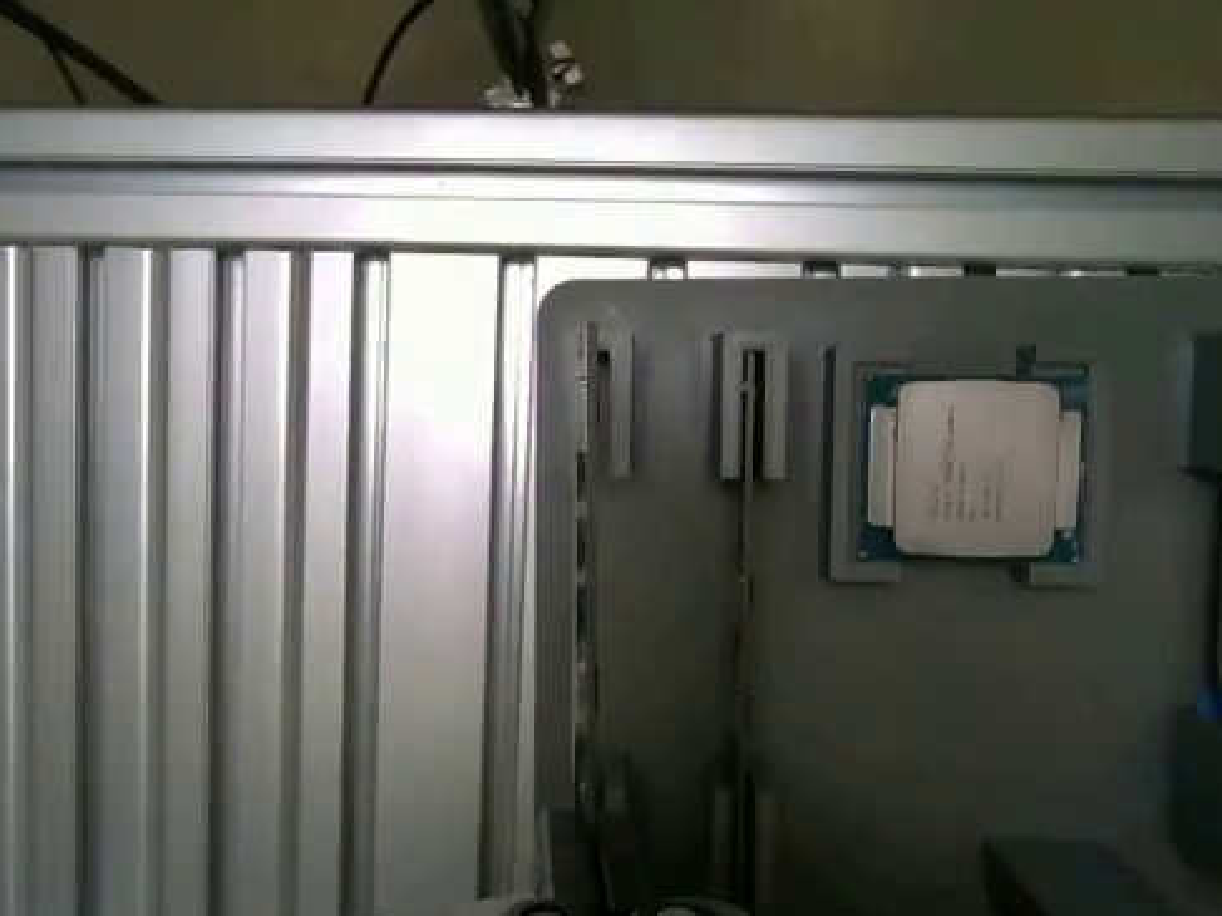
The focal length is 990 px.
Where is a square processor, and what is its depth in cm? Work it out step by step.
Pixel: (974, 460)
Edges: (867, 465), (1083, 468)
Apparent size = √((1083 − 867)² + (468 − 465)²) = 216 px
Actual size ≈ 5.0 cm
Distance = focal length × actual size ÷ apparent size = 990 × 5.0 ÷ 216 = 22.9 cm
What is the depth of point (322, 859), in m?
0.278
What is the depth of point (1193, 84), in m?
1.044
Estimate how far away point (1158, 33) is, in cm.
104.7
